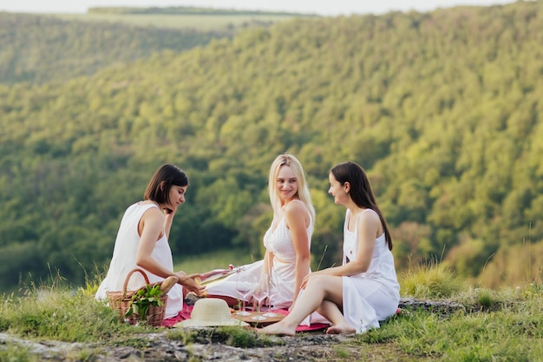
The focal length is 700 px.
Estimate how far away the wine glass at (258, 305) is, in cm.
577.0
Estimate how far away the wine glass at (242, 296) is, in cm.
590.6
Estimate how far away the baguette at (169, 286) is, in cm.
466.4
